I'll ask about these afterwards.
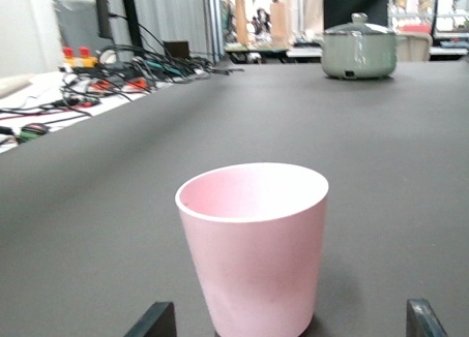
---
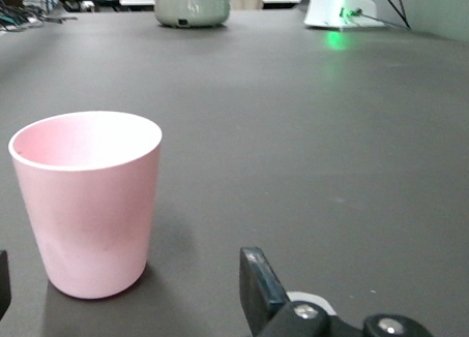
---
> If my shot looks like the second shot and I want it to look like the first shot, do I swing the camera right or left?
Left
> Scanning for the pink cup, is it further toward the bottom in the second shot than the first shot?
No
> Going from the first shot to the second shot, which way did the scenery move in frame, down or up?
Up
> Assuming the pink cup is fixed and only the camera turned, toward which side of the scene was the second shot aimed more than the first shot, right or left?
Right
